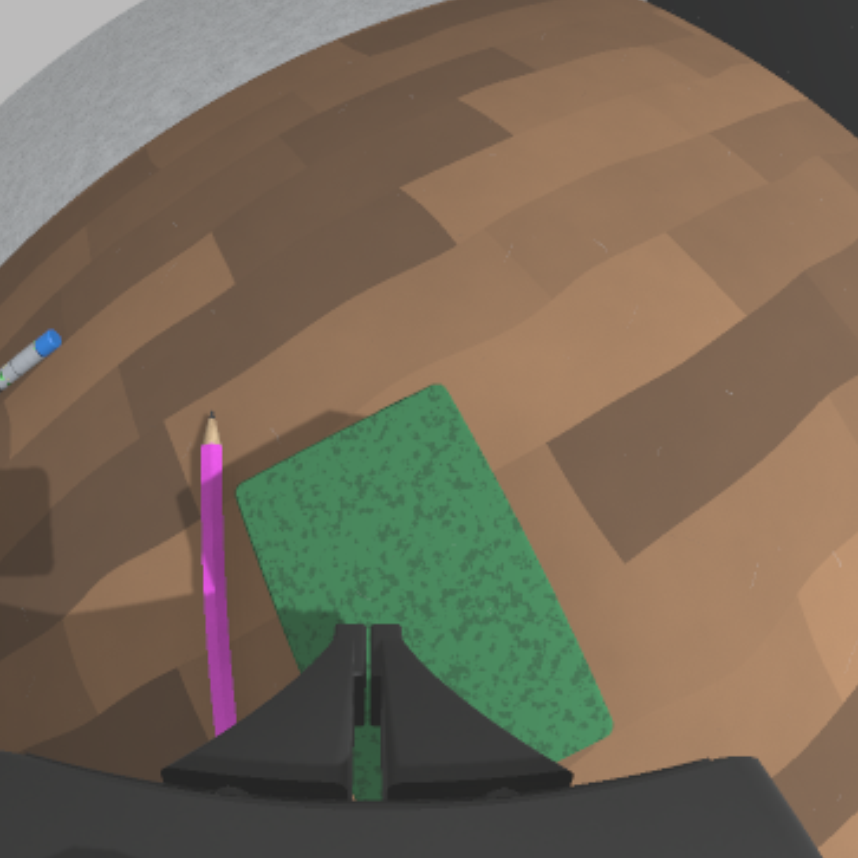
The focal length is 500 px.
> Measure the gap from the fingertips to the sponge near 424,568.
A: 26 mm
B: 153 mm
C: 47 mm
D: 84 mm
A
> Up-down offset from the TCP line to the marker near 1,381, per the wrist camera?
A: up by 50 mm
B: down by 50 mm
A
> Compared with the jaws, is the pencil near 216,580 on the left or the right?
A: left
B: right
A
